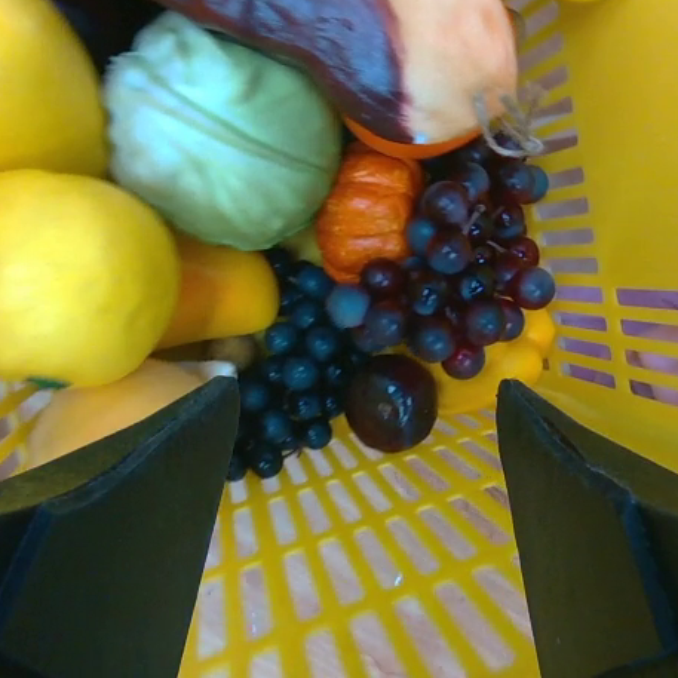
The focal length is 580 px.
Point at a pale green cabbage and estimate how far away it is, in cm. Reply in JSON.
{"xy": [224, 135], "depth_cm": 21.1}
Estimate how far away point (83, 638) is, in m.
0.076
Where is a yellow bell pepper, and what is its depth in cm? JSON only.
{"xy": [511, 359], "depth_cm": 29.2}
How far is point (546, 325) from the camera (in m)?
0.299
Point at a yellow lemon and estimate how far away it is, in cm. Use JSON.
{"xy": [49, 270], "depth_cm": 17.6}
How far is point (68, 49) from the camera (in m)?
0.199
